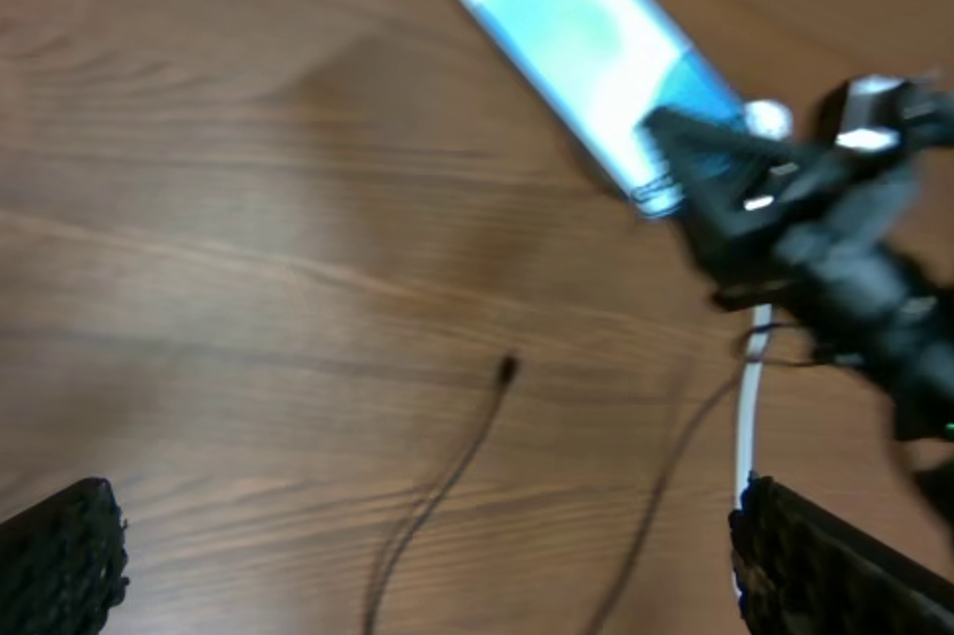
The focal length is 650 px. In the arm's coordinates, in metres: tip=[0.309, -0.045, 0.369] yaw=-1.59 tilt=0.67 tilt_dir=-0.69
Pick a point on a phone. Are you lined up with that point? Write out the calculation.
Phone: at (596, 46)
Going straight down, the gripper lands at: (162, 364)
Gap right in the picture ≈ 0.174 m
Gap up in the picture ≈ 0.166 m
Picture right, in the arm's axes = (cos(yaw), sin(yaw)) = (cos(-1.59), sin(-1.59)) = (-0.019, -1.000)
Picture up, in the arm's axes = (-sin(yaw), cos(yaw)) = (1.000, -0.019)
Move = gap right × picture right + gap up × picture up = 0.174 × (-0.019, -1.000) + 0.166 × (1.000, -0.019) = (0.163, -0.177) m
Target = tip + move = (0.309, -0.045) + (0.163, -0.177) = (0.472, -0.222) m
Distance to move = √(0.163² + (-0.177)²) = 0.241 m
Lined up (within 0.02 m)? 0.241 ≥ 0.02, so no
